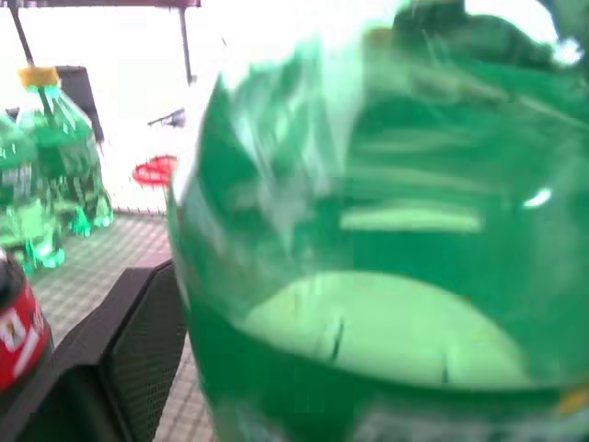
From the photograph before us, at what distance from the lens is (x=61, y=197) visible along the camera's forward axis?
337mm

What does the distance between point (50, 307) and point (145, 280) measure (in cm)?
26.8

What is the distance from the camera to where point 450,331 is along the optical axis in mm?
50

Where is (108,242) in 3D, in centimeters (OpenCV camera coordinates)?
(-18.5, 2.0, 36.0)

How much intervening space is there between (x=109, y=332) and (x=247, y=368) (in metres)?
0.025

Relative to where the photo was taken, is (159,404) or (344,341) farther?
(159,404)

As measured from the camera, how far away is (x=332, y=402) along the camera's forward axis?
0.162ft

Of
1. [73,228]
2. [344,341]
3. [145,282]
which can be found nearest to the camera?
[344,341]

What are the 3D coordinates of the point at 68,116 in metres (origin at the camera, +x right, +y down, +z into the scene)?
(-0.201, -0.096, 0.322)

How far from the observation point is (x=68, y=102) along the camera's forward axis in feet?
1.077

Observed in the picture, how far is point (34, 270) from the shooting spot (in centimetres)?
30.7

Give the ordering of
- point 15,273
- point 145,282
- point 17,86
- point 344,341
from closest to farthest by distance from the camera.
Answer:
point 344,341 → point 145,282 → point 15,273 → point 17,86

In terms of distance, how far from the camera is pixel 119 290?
0.071 m

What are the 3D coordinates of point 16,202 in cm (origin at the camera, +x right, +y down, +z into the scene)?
(-21.2, -1.6, 27.5)

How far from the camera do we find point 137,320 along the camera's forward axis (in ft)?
0.213

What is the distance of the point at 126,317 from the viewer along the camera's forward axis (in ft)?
0.211

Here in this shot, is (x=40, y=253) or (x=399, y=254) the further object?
(x=40, y=253)

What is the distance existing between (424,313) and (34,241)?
13.32 inches

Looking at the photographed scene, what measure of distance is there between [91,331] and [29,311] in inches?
5.33

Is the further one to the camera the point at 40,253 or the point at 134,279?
the point at 40,253

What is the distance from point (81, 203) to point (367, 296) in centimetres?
37.2

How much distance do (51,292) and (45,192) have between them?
0.082 metres

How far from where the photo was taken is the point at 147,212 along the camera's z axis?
1.366 ft
